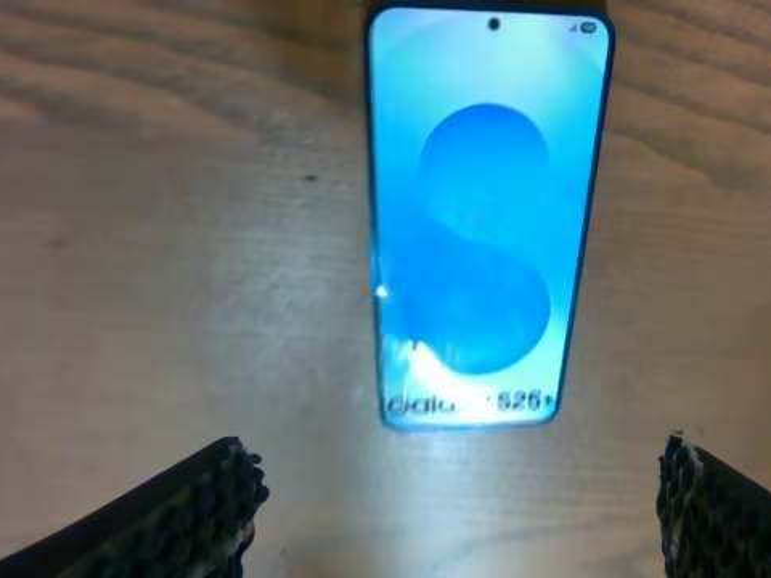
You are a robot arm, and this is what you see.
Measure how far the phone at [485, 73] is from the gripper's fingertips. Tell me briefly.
11.6 centimetres, roughly.

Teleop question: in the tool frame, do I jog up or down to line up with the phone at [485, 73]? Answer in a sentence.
The gripper should go up.

